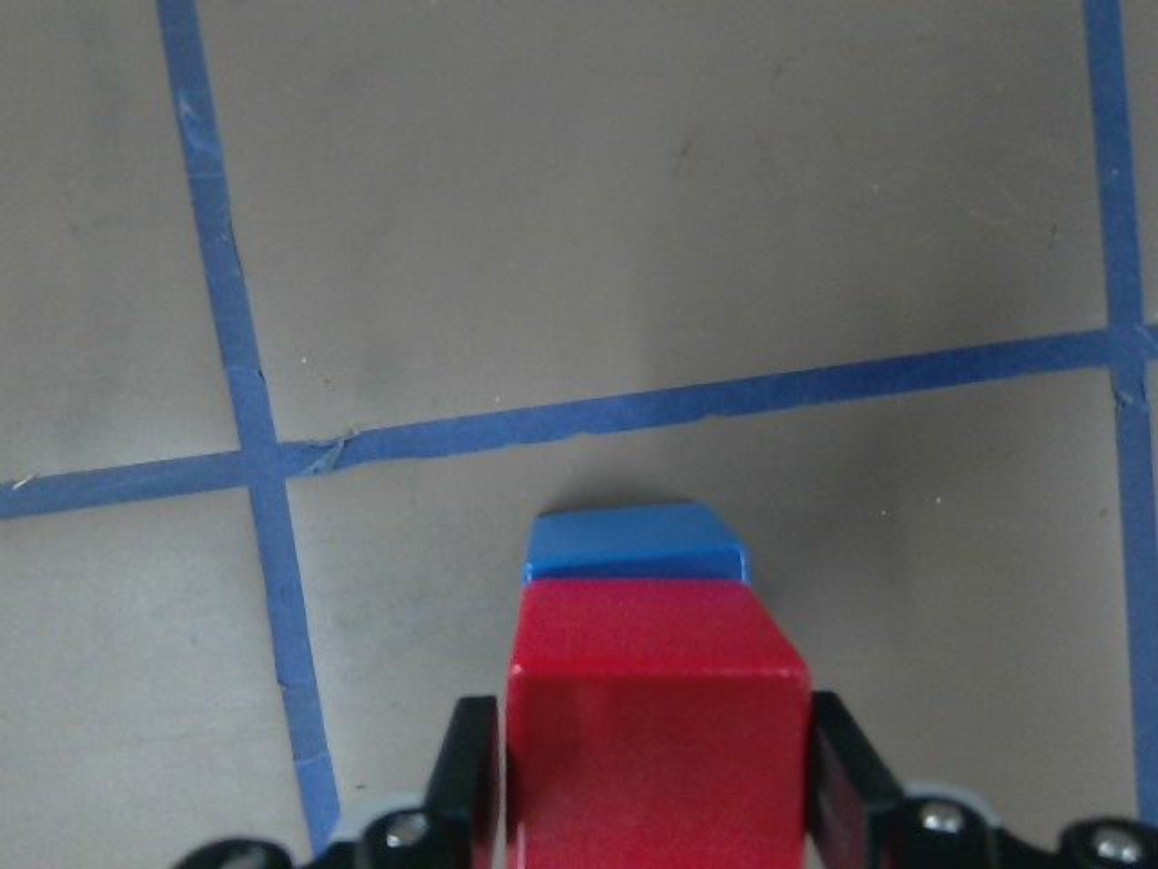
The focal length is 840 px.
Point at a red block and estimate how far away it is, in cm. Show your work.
Position in the image: (657, 692)
Edge pixels: (507, 724), (807, 724)
Size in pixels = 807 − 507 = 300 px
True size ≈ 5.2 cm
Depth = focal length × true size / size in pixels = 840 × 5.2 / 300 = 14.6 cm
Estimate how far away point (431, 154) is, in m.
0.218
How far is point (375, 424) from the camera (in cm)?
22.6
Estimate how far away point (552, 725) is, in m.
0.144
